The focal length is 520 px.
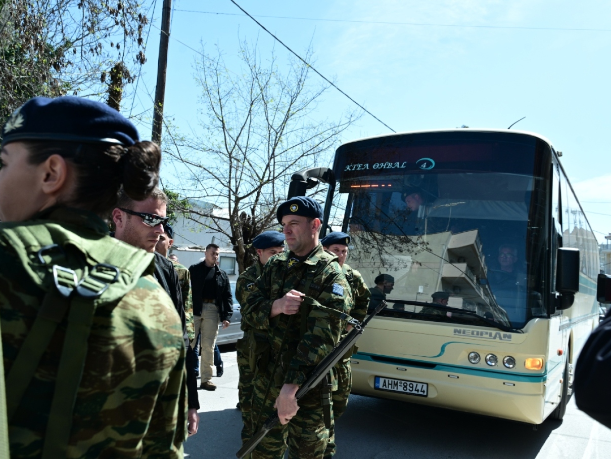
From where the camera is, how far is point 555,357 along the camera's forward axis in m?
5.27

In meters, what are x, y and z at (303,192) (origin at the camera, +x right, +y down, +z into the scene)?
(-0.02, -0.39, 5.54)

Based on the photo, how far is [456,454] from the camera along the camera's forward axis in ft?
16.9

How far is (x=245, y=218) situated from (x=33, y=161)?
12927mm

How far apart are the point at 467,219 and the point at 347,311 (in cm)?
239

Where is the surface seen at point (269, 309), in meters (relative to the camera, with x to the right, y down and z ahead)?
(-0.24, 0.53, 3.45)

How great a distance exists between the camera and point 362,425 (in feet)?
19.5

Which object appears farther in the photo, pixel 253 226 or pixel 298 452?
pixel 253 226

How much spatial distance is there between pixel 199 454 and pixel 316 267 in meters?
2.46

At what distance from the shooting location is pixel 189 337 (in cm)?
380

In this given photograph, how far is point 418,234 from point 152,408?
4.56 metres

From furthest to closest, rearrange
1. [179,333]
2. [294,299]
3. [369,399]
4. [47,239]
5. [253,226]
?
[253,226] → [369,399] → [294,299] → [179,333] → [47,239]

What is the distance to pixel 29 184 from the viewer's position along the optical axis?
1182 mm

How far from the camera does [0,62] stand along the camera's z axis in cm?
746

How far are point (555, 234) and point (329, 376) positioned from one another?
3.09 metres

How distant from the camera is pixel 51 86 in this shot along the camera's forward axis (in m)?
8.07

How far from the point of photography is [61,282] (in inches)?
39.4

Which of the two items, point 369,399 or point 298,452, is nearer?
point 298,452

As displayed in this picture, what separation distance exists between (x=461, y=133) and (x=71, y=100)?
4872 millimetres

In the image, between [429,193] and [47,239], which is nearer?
[47,239]

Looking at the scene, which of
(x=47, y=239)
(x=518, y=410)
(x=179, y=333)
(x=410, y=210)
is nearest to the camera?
(x=47, y=239)

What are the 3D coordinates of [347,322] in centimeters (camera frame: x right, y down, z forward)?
(28, 61, 344)

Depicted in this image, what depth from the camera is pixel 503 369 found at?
4.75 m
